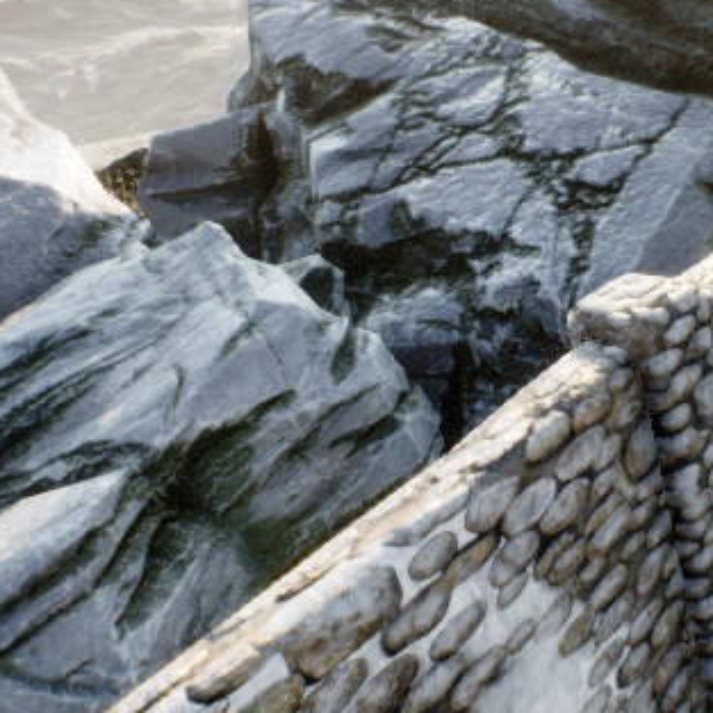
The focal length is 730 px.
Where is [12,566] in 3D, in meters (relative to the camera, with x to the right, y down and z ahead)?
(-2.34, 1.39, 6.16)

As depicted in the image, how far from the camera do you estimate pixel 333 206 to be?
10380 mm

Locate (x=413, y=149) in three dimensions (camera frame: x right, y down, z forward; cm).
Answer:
(83, -305, 1040)

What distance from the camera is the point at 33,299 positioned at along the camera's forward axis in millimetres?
11207

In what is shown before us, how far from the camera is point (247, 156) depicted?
569 inches

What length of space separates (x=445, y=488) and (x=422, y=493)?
12cm

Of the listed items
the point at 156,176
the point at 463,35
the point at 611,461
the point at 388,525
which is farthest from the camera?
the point at 156,176

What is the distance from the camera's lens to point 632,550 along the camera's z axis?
4.50m

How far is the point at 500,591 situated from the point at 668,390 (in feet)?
5.02

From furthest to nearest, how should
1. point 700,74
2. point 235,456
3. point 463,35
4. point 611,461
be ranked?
point 463,35
point 700,74
point 235,456
point 611,461

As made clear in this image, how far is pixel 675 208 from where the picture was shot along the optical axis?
25.6 feet

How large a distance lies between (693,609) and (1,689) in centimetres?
478

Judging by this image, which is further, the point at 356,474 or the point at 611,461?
the point at 356,474

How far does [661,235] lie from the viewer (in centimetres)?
774

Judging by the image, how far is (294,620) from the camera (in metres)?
3.41

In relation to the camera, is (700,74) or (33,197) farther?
(33,197)

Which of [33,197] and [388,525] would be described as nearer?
[388,525]

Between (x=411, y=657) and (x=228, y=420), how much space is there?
3893 millimetres

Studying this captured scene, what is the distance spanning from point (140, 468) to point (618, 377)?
4302 mm

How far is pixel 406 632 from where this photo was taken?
144 inches

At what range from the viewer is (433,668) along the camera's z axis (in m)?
3.79

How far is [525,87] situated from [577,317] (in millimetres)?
6716

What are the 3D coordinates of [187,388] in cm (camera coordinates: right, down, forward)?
(-147, 22, 731)
